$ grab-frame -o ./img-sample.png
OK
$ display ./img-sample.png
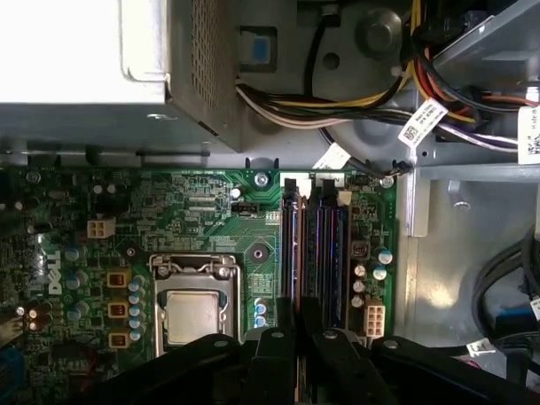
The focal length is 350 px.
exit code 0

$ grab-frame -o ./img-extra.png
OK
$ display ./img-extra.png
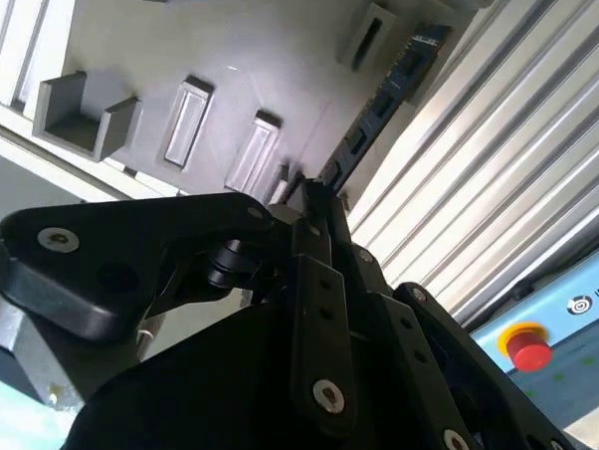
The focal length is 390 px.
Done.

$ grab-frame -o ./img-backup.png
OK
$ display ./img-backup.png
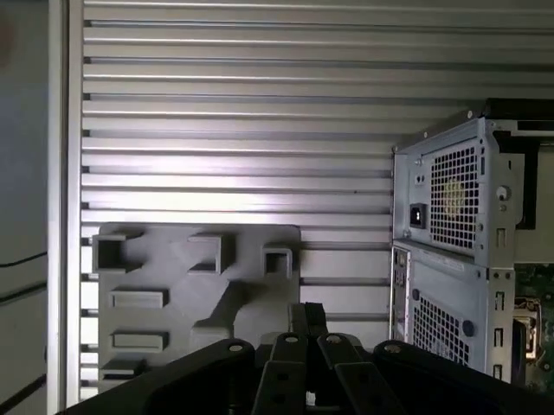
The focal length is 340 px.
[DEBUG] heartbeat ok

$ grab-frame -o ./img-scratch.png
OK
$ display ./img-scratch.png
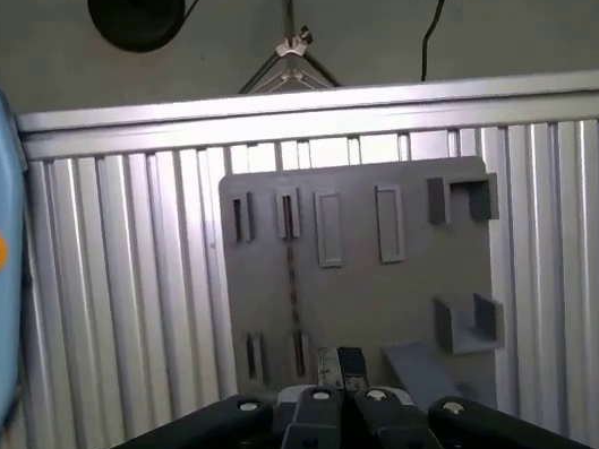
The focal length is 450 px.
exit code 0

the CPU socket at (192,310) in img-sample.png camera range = 20.4 centimetres
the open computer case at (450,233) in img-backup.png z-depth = 27.1 centimetres
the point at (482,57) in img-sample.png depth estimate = 14.5 centimetres
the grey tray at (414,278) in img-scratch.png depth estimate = 34.9 centimetres
